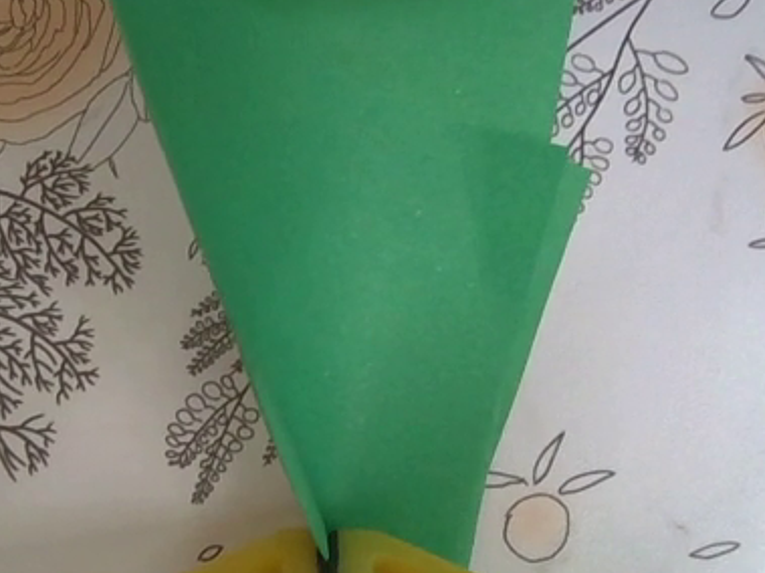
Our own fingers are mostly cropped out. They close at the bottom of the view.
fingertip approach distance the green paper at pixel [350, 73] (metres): 0.032
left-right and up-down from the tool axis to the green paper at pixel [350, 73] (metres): right by 0.003, up by 0.052
